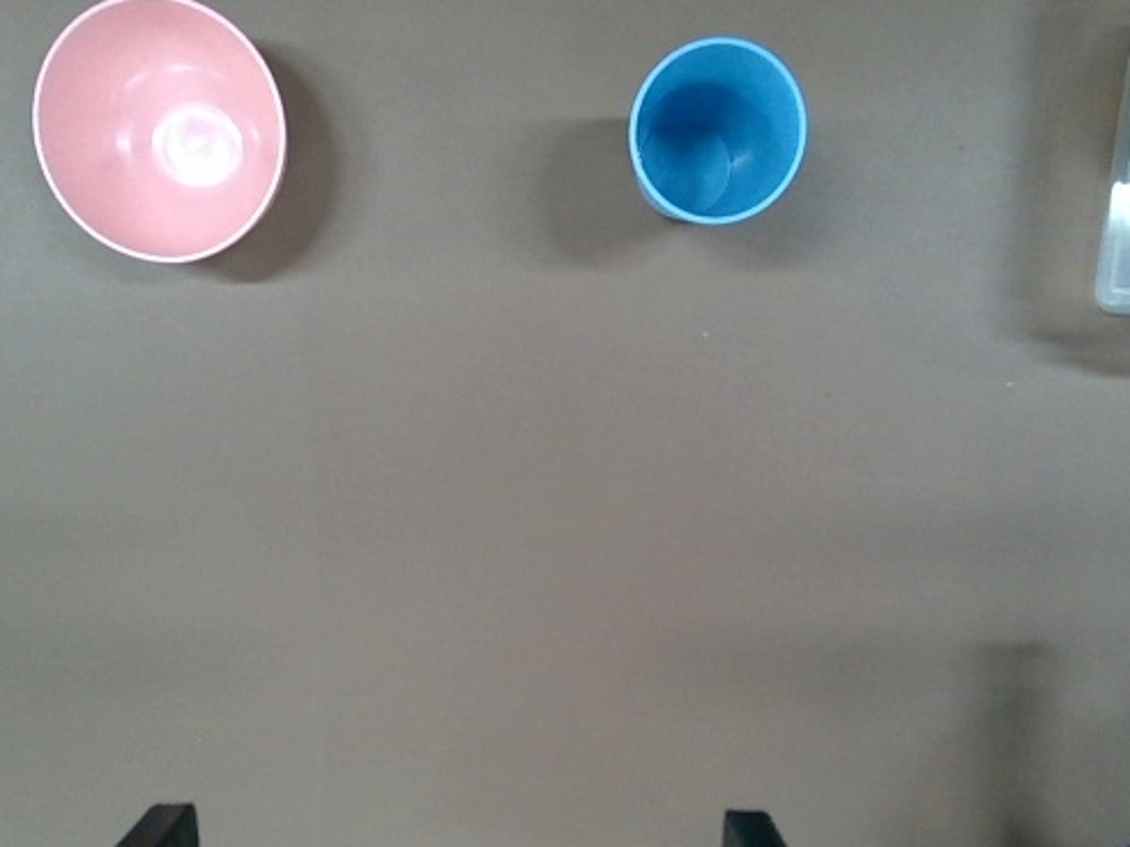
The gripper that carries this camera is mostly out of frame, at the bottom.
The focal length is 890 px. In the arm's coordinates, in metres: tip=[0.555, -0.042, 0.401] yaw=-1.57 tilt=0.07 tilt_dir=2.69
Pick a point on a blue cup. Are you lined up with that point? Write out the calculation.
Blue cup: at (719, 120)
Spot straight below the gripper: (523, 488)
Error right in the image ~ 0.112 m
Error up in the image ~ 0.211 m
Image right, in the arm's axes = (cos(yaw), sin(yaw)) = (cos(-1.57), sin(-1.57)) = (0.001, -1.000)
Image up, in the arm's axes = (-sin(yaw), cos(yaw)) = (1.000, 0.001)
Move = error right * image right + error up * image up = 0.112 * (0.001, -1.000) + 0.211 * (1.000, 0.001) = (0.211, -0.112) m
Target = tip + move = (0.555, -0.042) + (0.211, -0.112) = (0.766, -0.154) m
Length of the move = sqrt(0.211**2 + (-0.112)**2) = 0.239 m
Lined up (within 0.02 m)? 0.239 >= 0.02, so no
